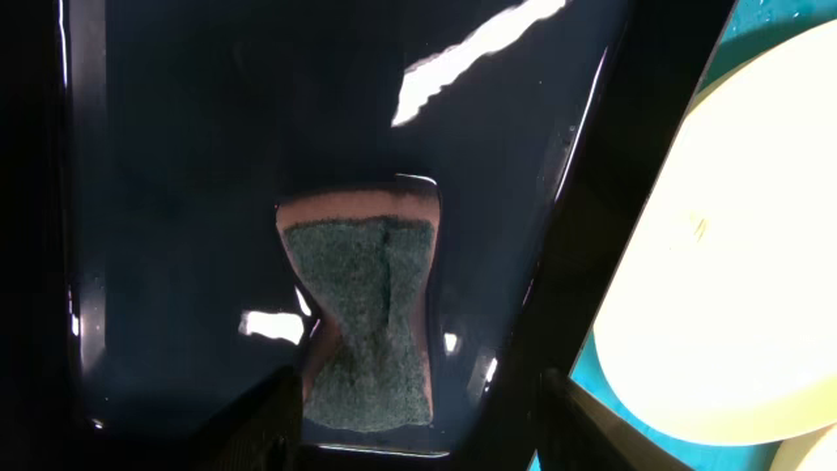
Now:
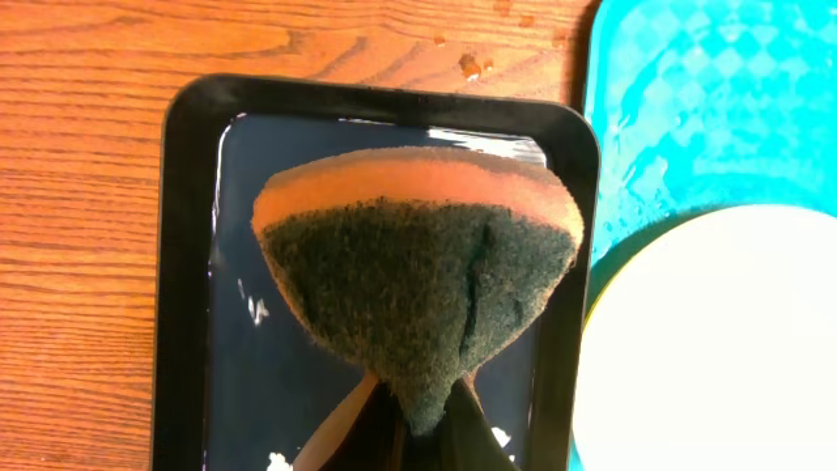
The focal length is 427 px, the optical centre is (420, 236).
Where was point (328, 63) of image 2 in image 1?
out of view
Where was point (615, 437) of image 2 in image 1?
[628, 302]
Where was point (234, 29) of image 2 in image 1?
out of view
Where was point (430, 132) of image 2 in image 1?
out of view
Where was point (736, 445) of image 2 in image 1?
[751, 324]
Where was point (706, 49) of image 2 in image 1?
out of view
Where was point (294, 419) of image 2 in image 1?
[214, 233]
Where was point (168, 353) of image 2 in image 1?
out of view
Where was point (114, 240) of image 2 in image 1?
out of view
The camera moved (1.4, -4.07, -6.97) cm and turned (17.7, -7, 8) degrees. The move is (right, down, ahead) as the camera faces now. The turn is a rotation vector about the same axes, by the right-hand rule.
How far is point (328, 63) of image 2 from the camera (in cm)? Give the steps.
Match in image 1: out of view, so can't triangulate
Depth ≈ 21.6 cm
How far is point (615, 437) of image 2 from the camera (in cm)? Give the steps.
Match in image 1: (628, 302)
Lens distortion: small
Without the rotation = (628, 302) rotated by (-17.7, 7, -8) degrees = (741, 419)
Disparity in x = 741 - 615 = 126 px
Pixels from centre = 741 - 420 = 321 px
Depth = (focal length × move right - pixels from centre × move ahead) / disparity = (427 × 1.4 - 321 × (-6.97)) / 126 = (597.8 - (-2237.37)) / 126 = 2835.17 / 126 = 22.5 cm
